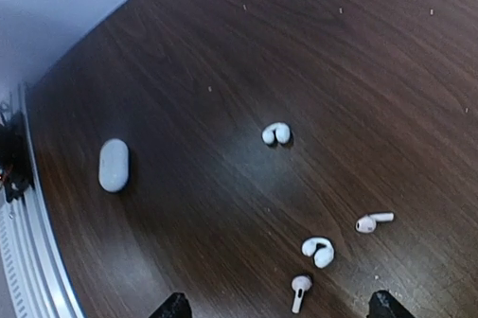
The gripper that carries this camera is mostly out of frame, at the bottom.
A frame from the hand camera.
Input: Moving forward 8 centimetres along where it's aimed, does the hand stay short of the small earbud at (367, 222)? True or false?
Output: true
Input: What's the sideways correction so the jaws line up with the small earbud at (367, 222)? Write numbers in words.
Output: eight centimetres right
